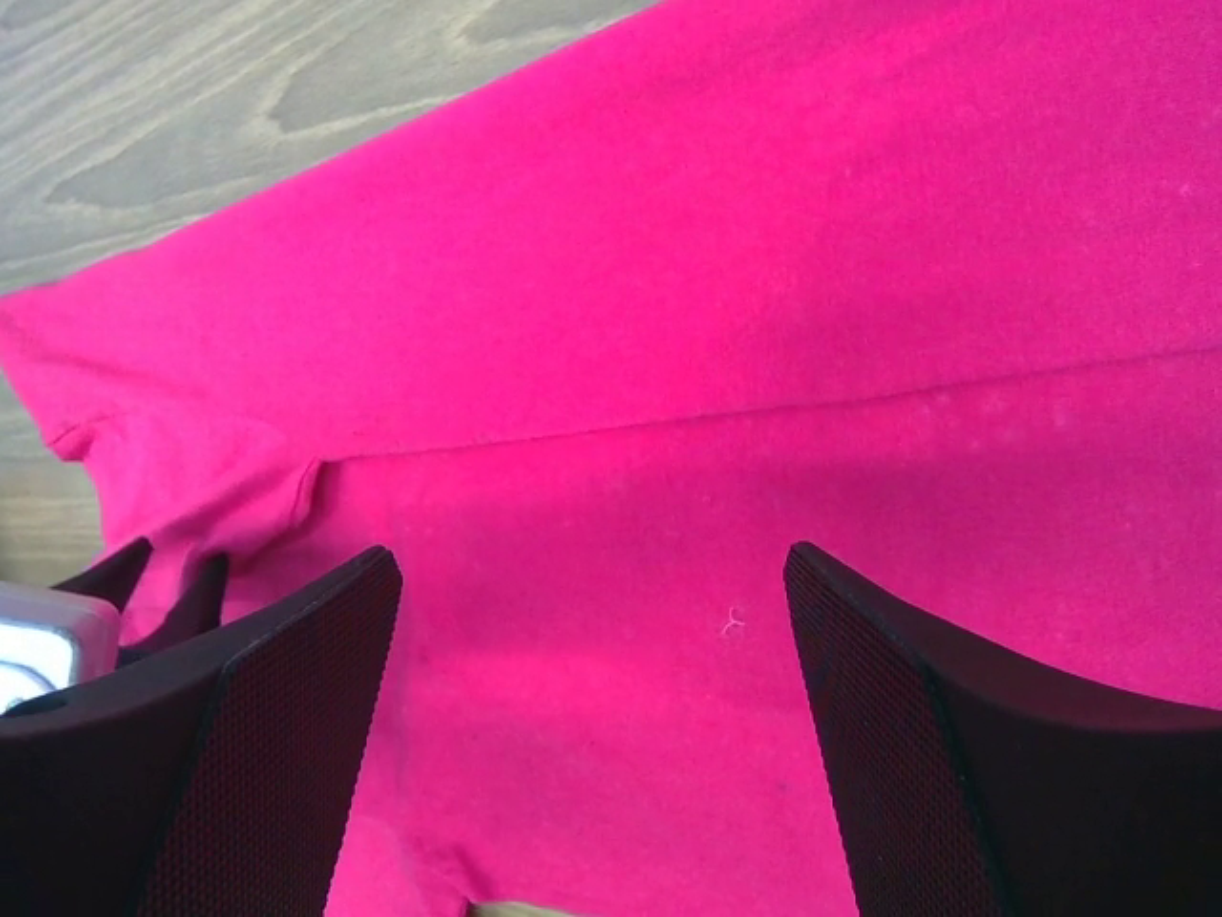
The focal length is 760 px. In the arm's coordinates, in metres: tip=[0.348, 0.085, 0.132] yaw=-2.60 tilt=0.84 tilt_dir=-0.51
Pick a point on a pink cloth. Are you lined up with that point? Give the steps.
Pink cloth: pixel (745, 277)
Going straight down, the gripper lands at: (766, 470)
Error right in the image ~ -0.007 m
Error up in the image ~ 0.062 m
Image right, in the arm's axes = (cos(yaw), sin(yaw)) = (cos(-2.60), sin(-2.60)) = (-0.857, -0.516)
Image up, in the arm's axes = (-sin(yaw), cos(yaw)) = (0.516, -0.857)
Move = error right * image right + error up * image up = -0.007 * (-0.857, -0.516) + 0.062 * (0.516, -0.857) = (0.038, -0.050) m
Target = tip + move = (0.348, 0.085) + (0.038, -0.050) = (0.386, 0.035) m
Length of the move = sqrt(0.038**2 + (-0.050)**2) = 0.063 m
Lined up (within 0.02 m)? 0.063 >= 0.02, so no
